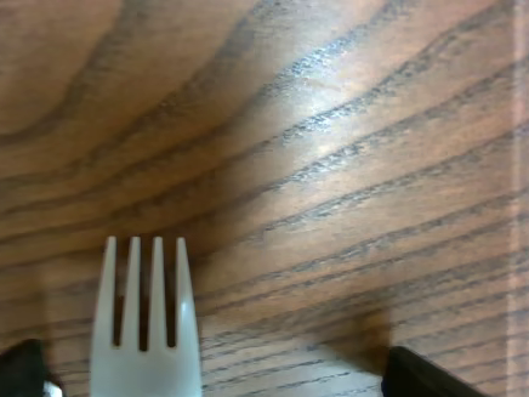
**Should the end effector go left or right so it's aligned with the white plastic fork at x=146, y=381?
[A] left [B] right**
A

**I want to know how far the white plastic fork at x=146, y=381 is from the camera.
[A] 14.1 centimetres [B] 22.2 centimetres [C] 9.0 centimetres**
C

